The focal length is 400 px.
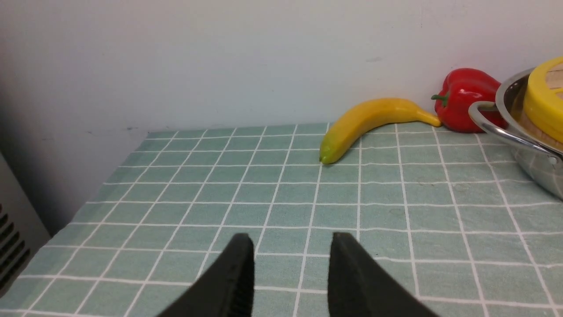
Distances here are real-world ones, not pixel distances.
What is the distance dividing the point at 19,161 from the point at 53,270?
423mm

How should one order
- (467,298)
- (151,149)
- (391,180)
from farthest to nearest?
(151,149) > (391,180) > (467,298)

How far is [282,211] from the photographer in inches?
15.94

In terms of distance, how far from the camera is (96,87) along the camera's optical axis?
0.595 m

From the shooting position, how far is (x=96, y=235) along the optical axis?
1.351ft

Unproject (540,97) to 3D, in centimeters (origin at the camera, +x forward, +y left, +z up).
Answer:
(35.2, -22.6, 5.9)

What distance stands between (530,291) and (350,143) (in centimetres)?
24.0

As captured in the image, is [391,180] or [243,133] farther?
[243,133]

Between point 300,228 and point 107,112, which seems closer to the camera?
point 300,228

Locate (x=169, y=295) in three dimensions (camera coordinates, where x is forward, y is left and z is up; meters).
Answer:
(0.333, 0.095, -0.110)

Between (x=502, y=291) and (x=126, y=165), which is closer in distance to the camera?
(x=502, y=291)

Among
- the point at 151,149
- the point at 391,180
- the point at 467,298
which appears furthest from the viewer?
the point at 151,149

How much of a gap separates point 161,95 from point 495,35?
446mm

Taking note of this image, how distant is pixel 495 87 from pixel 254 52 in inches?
11.55

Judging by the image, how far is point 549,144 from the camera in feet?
1.083

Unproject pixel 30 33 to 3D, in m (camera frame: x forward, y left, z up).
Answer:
(0.560, 0.356, 0.183)

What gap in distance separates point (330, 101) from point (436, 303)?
319mm

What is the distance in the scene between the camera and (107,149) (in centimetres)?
65.8

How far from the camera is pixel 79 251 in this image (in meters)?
0.393

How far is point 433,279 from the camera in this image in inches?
12.35

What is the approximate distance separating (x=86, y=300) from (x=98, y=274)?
0.029 meters

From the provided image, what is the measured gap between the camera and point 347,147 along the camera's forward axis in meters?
0.475

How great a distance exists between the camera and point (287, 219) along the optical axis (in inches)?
15.54
